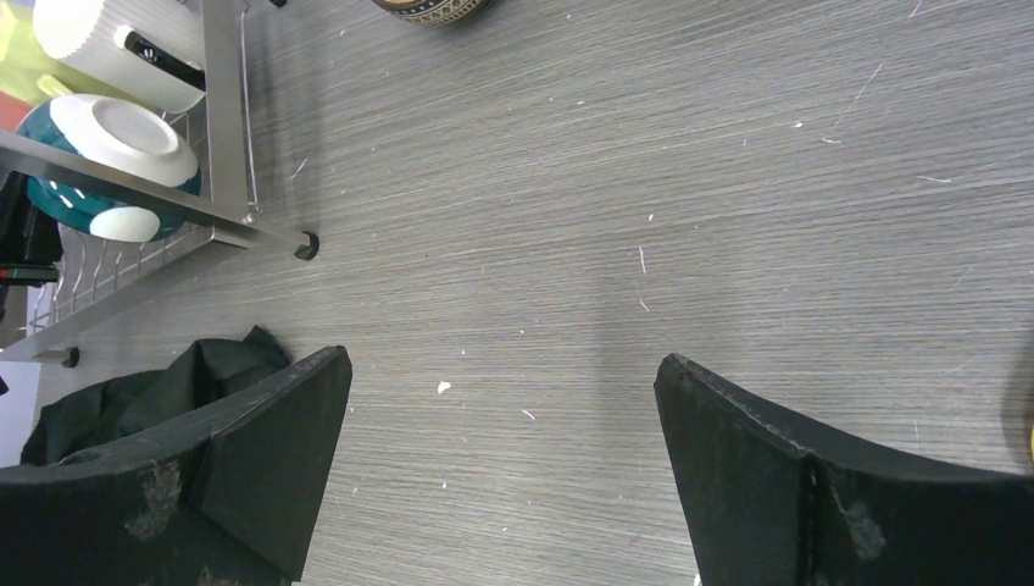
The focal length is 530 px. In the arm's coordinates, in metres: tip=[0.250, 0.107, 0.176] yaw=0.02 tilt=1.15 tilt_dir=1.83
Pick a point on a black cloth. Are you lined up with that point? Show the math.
Black cloth: pixel (123, 405)
Where the gripper would land if lowered vertically: (646, 386)
Error right in the picture ≈ -0.414 m
Error up in the picture ≈ -0.007 m
Picture right, in the arm's axes = (cos(yaw), sin(yaw)) = (cos(0.02), sin(0.02)) = (1.000, 0.020)
Picture up, in the arm's axes = (-sin(yaw), cos(yaw)) = (-0.020, 1.000)
Move = error right × picture right + error up × picture up = -0.414 × (1.000, 0.020) + (-0.007) × (-0.020, 1.000) = (-0.414, -0.015) m
New position = tip + move = (0.250, 0.107) + (-0.414, -0.015) = (-0.164, 0.092) m
Distance to move = √((-0.414)² + (-0.015)²) = 0.414 m
Lined up (within 0.02 m)? 0.414 ≥ 0.02, so no
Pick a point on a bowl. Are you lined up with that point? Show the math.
Bowl: pixel (98, 127)
Where the gripper would land if lowered vertically: (646, 386)
Error right in the picture ≈ -0.309 m
Error up in the picture ≈ 0.169 m
Picture right, in the arm's axes = (cos(yaw), sin(yaw)) = (cos(0.02), sin(0.02)) = (1.000, 0.020)
Picture up, in the arm's axes = (-sin(yaw), cos(yaw)) = (-0.020, 1.000)
Move = error right × picture right + error up × picture up = -0.309 × (1.000, 0.020) + 0.169 × (-0.020, 1.000) = (-0.312, 0.163) m
New position = tip + move = (0.250, 0.107) + (-0.312, 0.163) = (-0.062, 0.270) m
Distance to move = √((-0.312)² + 0.163²) = 0.352 m
Lined up (within 0.02 m)? 0.352 ≥ 0.02, so no
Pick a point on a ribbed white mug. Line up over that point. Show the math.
Ribbed white mug: pixel (131, 42)
Where the gripper would land if lowered vertically: (646, 386)
Error right in the picture ≈ -0.330 m
Error up in the picture ≈ 0.255 m
Picture right, in the arm's axes = (cos(yaw), sin(yaw)) = (cos(0.02), sin(0.02)) = (1.000, 0.020)
Picture up, in the arm's axes = (-sin(yaw), cos(yaw)) = (-0.020, 1.000)
Move = error right × picture right + error up × picture up = -0.330 × (1.000, 0.020) + 0.255 × (-0.020, 1.000) = (-0.335, 0.248) m
New position = tip + move = (0.250, 0.107) + (-0.335, 0.248) = (-0.085, 0.355) m
Distance to move = √((-0.335)² + 0.248²) = 0.417 m
Already lined up (within 0.02 m)? 0.417 ≥ 0.02, so no
